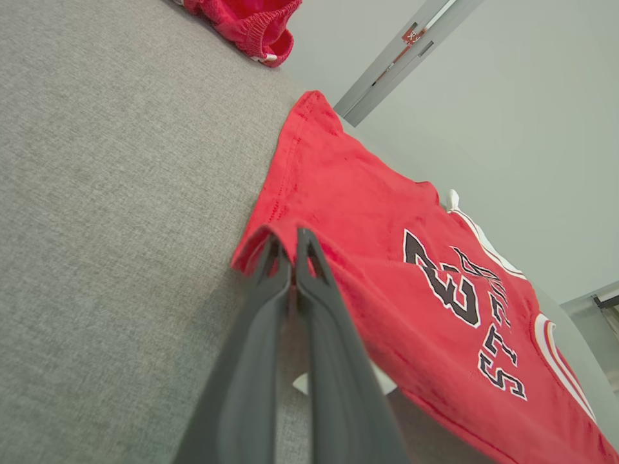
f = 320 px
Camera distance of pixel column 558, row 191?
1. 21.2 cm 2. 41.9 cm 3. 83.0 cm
3. 83.0 cm
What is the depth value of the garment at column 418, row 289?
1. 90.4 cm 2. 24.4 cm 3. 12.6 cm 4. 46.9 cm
2. 24.4 cm
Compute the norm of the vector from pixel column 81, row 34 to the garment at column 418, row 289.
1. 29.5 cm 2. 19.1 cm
1. 29.5 cm
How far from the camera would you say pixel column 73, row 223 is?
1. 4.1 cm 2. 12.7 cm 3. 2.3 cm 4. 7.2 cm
2. 12.7 cm
